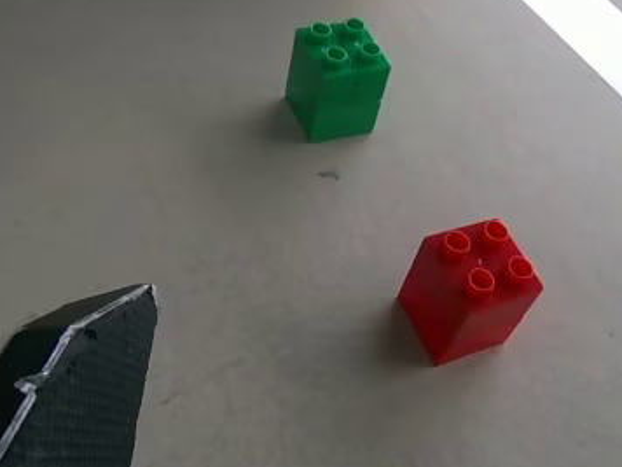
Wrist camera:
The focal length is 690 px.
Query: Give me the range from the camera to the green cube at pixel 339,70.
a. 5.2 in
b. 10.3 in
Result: b
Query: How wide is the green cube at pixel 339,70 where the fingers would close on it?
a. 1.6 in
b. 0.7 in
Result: a
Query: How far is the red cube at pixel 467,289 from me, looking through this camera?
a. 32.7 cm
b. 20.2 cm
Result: b
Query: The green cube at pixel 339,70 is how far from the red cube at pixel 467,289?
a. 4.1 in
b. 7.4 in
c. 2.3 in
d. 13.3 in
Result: a
